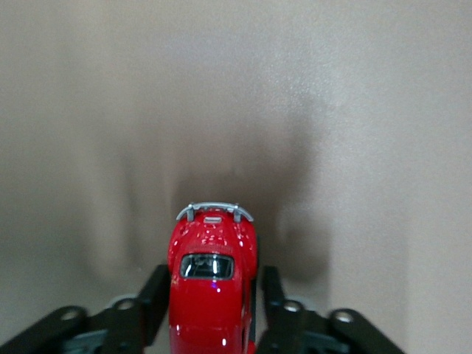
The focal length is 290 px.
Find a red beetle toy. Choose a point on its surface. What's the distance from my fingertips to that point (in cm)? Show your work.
Where the fingertips would meet: at (219, 282), depth ≈ 16.4 cm
Red beetle toy: at (212, 256), depth ≈ 12.6 cm
Forward = object depth - fingertip depth = 12.6 - 16.4 = -3.8 cm
Right of the fingertips ≈ -0.1 cm
Down from the fingertips ≈ -2.5 cm
Straight-line distance = √(forward² + right² + down²) = √((-3.8)² + (-0.1)² + (-2.5)²) = 4.5 cm
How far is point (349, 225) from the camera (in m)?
0.154
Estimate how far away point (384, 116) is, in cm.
14.5
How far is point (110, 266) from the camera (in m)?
0.167
